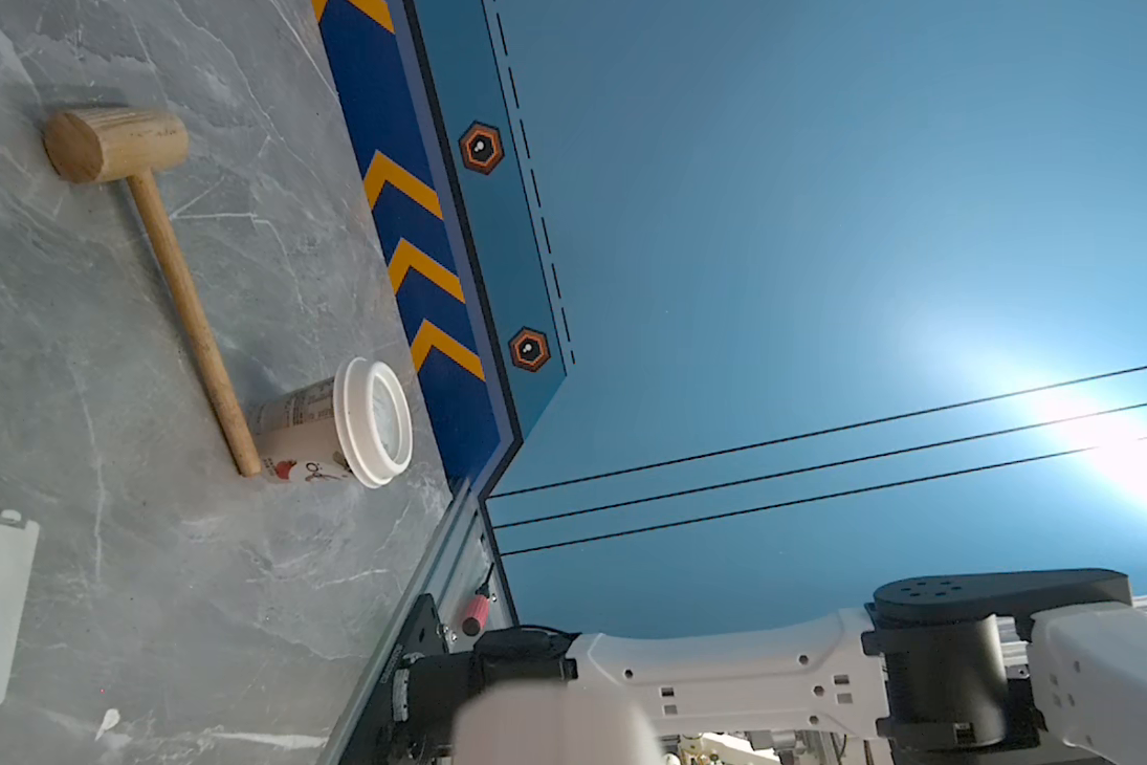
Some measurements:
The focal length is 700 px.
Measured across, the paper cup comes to 2.3 in.
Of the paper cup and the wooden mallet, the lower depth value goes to the wooden mallet.
